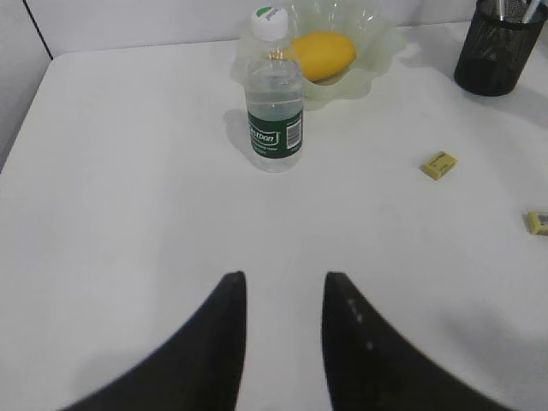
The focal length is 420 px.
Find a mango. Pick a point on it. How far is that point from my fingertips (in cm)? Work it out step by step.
Where the fingertips would meet: at (282, 300), depth ≈ 12.0 cm
Mango: at (324, 53), depth ≈ 53.9 cm
Forward = object depth − fingertip depth = 53.9 − 12.0 = 41.9 cm
Right of the fingertips ≈ 6.2 cm
Down from the fingertips ≈ -20.6 cm
Total distance = √(forward² + right² + down²) = √(41.9² + 6.2² + (-20.6)²) = 47.1 cm
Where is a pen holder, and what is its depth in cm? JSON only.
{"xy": [497, 48], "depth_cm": 50.2}
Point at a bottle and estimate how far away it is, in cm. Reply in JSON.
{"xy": [274, 103], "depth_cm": 40.1}
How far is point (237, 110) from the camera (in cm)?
54.0
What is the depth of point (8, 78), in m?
0.577
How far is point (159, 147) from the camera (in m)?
0.499
